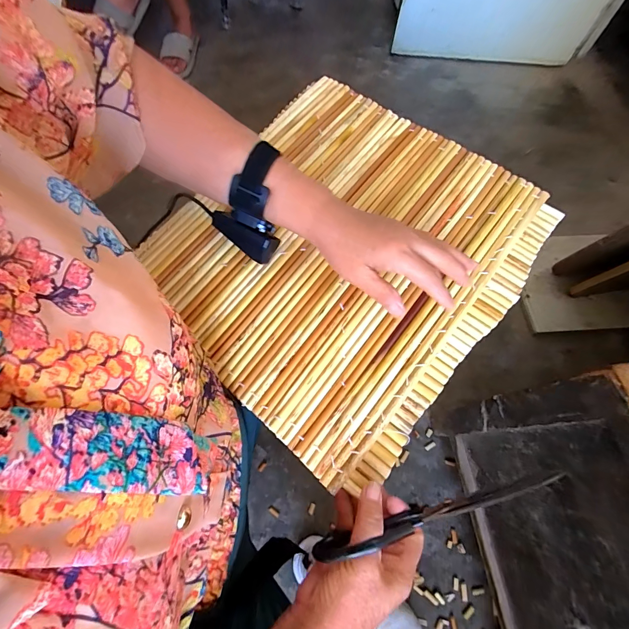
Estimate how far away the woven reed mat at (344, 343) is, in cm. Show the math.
Opposite edges: (273, 433), (533, 183)
Physical size ≈ 41.4 cm
Size in the image = √((533 - 273)² + (433 - 183)²) = 361 px
Focal length ≈ 340 px
Depth = focal length × physical size / size in the image = 340 × 41.4 / 361 = 39.0 cm
